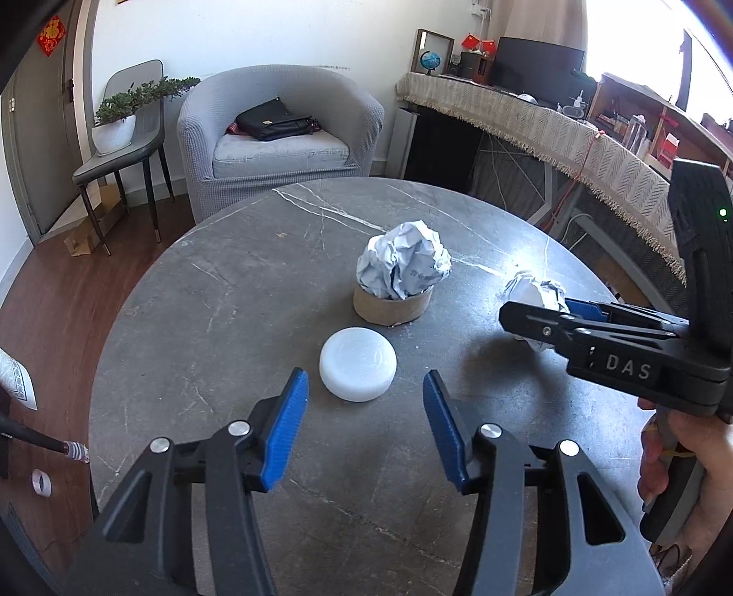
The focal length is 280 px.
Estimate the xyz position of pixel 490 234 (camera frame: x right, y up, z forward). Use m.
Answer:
(0.134, 0.073, 0.273)

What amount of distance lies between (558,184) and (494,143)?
61.6 centimetres

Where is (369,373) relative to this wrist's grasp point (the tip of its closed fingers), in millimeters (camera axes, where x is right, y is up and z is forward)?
(3, 1, 2)

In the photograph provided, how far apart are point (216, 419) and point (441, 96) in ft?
4.698

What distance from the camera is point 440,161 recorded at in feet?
4.536

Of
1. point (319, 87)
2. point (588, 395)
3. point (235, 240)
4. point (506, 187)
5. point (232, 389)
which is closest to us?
point (232, 389)

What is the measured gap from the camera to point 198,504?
8.4cm

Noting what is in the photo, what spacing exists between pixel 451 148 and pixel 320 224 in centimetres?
143.8

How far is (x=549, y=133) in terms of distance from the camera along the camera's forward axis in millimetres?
623

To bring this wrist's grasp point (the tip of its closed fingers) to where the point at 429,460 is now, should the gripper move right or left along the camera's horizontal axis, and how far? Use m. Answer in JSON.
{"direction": "right", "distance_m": 0.032}

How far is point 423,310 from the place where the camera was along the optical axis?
17.9 centimetres

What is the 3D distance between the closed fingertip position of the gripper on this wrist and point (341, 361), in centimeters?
1.4

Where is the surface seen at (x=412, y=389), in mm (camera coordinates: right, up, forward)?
(26, -45, 143)

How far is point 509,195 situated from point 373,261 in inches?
59.56

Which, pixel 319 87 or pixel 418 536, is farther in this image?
pixel 319 87

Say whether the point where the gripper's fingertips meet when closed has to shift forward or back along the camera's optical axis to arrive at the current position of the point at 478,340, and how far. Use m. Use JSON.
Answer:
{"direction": "forward", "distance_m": 0.041}

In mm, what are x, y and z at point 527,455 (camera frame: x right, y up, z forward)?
(49, -45, 65)

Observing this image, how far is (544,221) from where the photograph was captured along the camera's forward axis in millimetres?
984

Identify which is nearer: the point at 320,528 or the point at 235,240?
the point at 320,528

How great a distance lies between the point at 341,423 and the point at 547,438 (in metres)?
0.121

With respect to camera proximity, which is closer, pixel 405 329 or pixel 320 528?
pixel 320 528

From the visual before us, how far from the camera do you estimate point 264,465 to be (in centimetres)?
6.5

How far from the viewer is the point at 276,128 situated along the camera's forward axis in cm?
87.6

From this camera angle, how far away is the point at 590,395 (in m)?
0.149

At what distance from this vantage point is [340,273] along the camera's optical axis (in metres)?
0.197

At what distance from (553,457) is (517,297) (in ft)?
0.365

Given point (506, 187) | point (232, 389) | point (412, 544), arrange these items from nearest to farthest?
point (412, 544) < point (232, 389) < point (506, 187)
